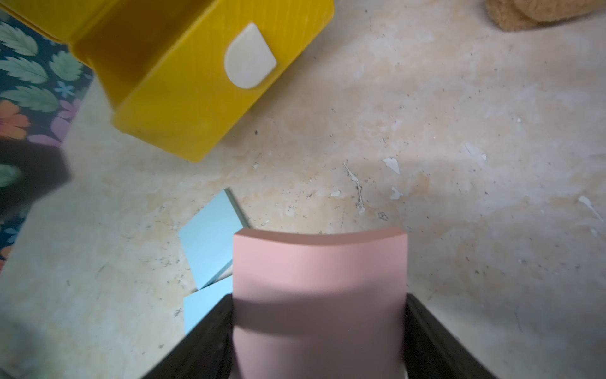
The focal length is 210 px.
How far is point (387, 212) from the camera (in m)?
0.200
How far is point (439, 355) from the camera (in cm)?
6.4
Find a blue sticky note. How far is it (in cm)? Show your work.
Pixel: (207, 234)
Edge pixels: (188, 263), (241, 213)
Size in the image = √((241 - 188)² + (263 - 213)²) = 73 px
Physical size ≈ 8.1 cm
Distance = focal length · physical size / size in the image = 210 · 8.1 / 73 = 23.3 cm
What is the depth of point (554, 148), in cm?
17.4
